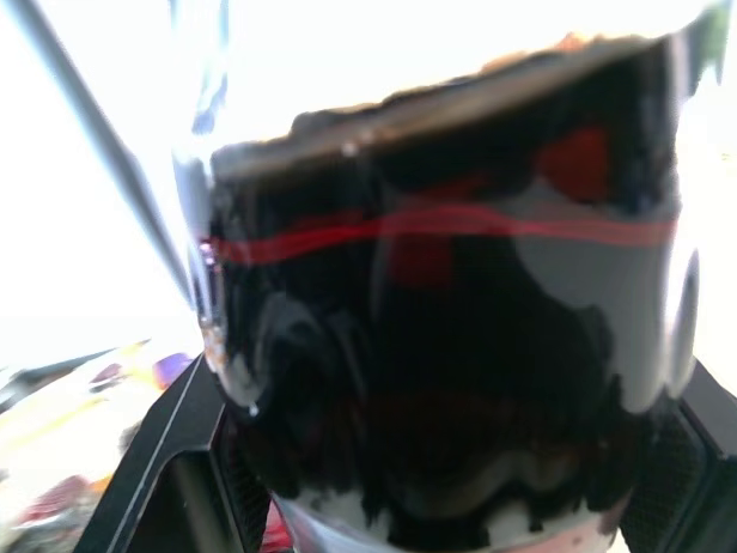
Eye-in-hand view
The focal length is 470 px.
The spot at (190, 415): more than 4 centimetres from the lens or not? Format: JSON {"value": true}
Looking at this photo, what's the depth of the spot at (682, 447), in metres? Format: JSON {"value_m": 0.061}
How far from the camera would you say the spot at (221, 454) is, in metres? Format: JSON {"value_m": 0.060}
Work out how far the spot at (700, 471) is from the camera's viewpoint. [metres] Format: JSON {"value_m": 0.059}
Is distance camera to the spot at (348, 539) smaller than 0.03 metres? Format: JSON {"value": false}
